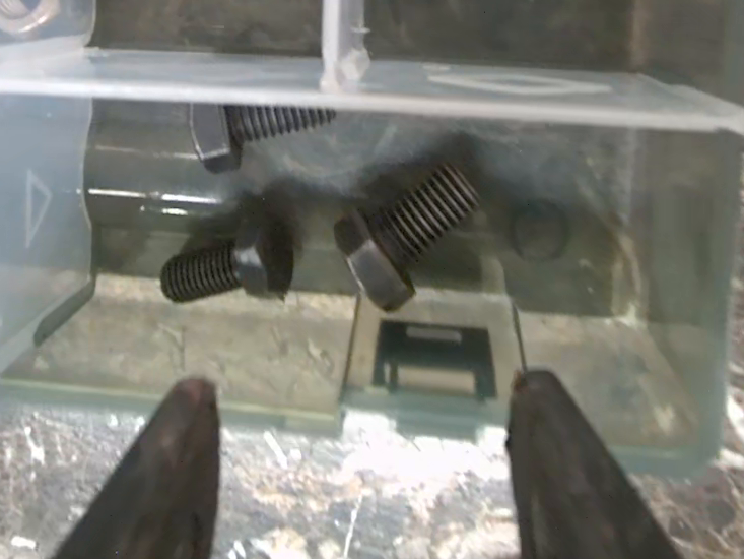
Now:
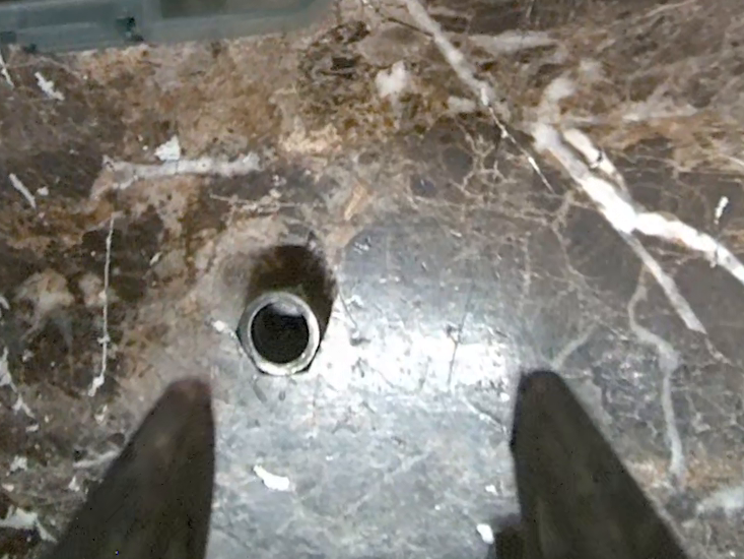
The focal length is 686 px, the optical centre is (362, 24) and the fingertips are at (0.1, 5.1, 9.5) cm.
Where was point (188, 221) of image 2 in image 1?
[437, 512]
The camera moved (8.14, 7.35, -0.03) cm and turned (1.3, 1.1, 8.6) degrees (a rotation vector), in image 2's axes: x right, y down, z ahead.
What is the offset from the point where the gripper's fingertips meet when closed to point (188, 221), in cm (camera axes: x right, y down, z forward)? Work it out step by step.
Same point in image 1: (437, 512)
Lens distortion: small
Without the rotation = (437, 512) rotated by (-1.3, -1.1, -8.6) degrees = (499, 518)
Shift in x = 499 − 188 = 311 px
Pixels from centre = 499 − 362 = 137 px
Depth = (focal length × move right − pixels from centre × move ahead) / shift = (686 × 8.14 − 137 × (-0.03)) / 311 = (5584.04 − (-4.11)) / 311 = 5588.15 / 311 = 18.0 cm
Right of the camera ≈ -4.6 cm
Down from the camera ≈ 4.8 cm
From the fingertips = (right, down, depth) − fingertips = (-4.6, 4.8, 18.0) − (0.1, 5.1, 9.5) = (-4.7, -0.3, 8.5) cm
Would the fingertips close on that exact spot? no
